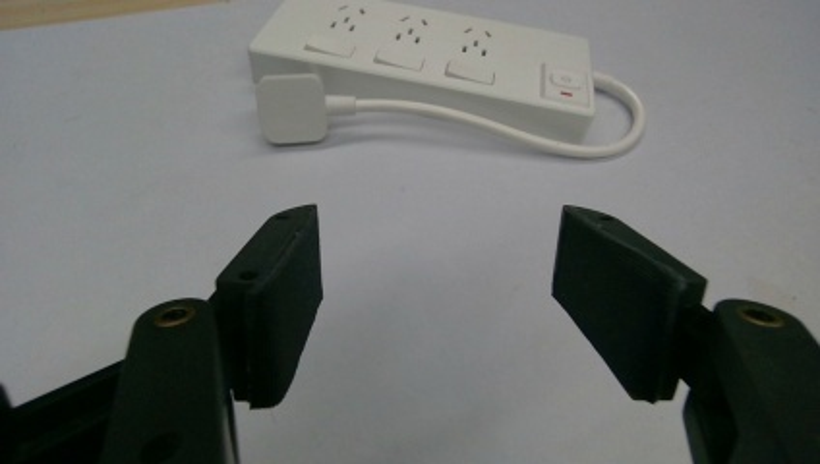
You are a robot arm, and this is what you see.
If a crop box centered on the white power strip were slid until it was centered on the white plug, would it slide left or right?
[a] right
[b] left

[b]

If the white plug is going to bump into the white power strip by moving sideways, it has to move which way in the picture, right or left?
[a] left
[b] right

[b]

